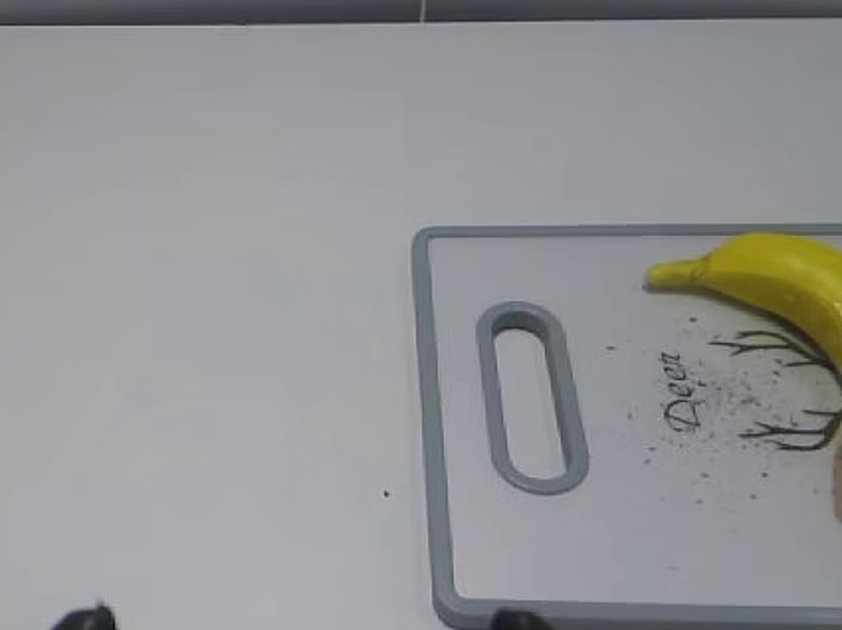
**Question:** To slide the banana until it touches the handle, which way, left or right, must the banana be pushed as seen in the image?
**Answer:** Left

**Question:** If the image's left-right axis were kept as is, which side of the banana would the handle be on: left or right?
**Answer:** Left

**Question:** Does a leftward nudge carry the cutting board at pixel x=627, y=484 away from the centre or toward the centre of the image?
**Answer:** Toward the centre

